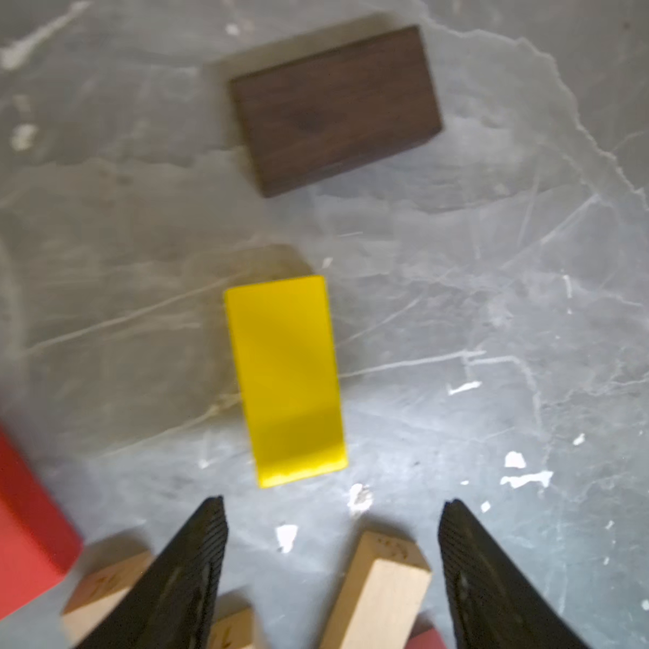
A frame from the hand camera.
Along the approach axis only, how far from the fingertips to the yellow block at (286, 383)? [centimeters] Just the number.
Answer: 2.9
Work out how much the end effector should move sideways and vertically to point at the yellow block at (286, 383). [centimeters] Just the number. Use signs: + is right and down.
Answer: (-1.3, -2.0)
